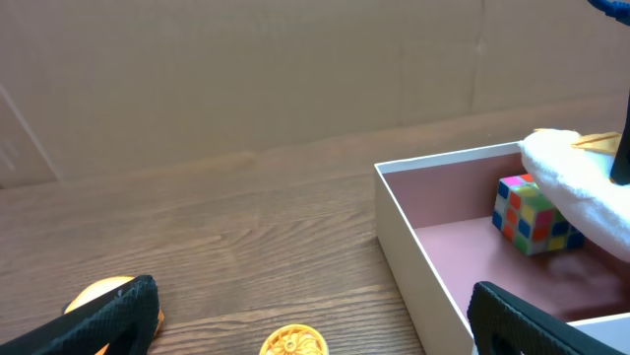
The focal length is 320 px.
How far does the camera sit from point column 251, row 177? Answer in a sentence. Point column 251, row 177 appears at a camera distance of 52.0 centimetres.
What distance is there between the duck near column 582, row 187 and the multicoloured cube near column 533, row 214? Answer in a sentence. As the crow flies, the duck near column 582, row 187 to the multicoloured cube near column 533, row 214 is 9.1 centimetres.
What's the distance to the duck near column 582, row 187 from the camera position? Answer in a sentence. The camera depth at the duck near column 582, row 187 is 20.3 centimetres.
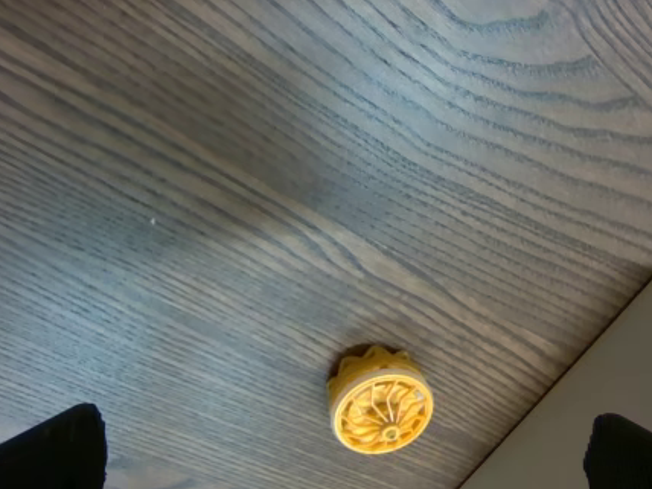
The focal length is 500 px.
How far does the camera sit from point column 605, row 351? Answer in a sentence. Point column 605, row 351 appears at a camera distance of 26.4 centimetres.
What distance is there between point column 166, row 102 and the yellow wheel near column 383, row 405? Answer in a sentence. As the crow flies, point column 166, row 102 to the yellow wheel near column 383, row 405 is 16.4 centimetres.
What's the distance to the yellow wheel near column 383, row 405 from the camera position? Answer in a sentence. The camera depth at the yellow wheel near column 383, row 405 is 23.6 centimetres.
